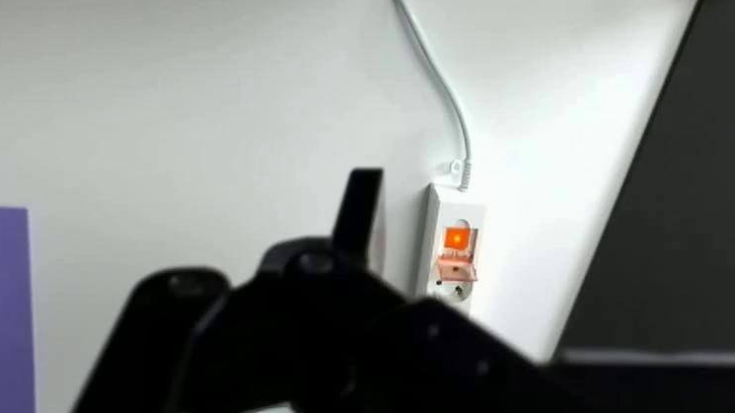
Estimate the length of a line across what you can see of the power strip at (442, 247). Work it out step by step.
True size ≈ 5.1 cm
Edge pixels: (422, 245), (478, 251)
Size in pixels = √((478 − 422)² + (251 − 245)²) = 56 px
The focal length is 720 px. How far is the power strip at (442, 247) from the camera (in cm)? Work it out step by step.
Distance from the camera = focal length × true size ÷ size in pixels = 720 × 5.1 ÷ 56 = 65.6 cm
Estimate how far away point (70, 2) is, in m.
0.56
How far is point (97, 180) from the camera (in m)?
0.60
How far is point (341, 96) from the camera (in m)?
0.62
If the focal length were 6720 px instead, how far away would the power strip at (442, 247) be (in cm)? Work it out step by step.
Distance from the camera = focal length × true size ÷ size in pixels = 6720 × 5.1 ÷ 56 = 612.0 cm
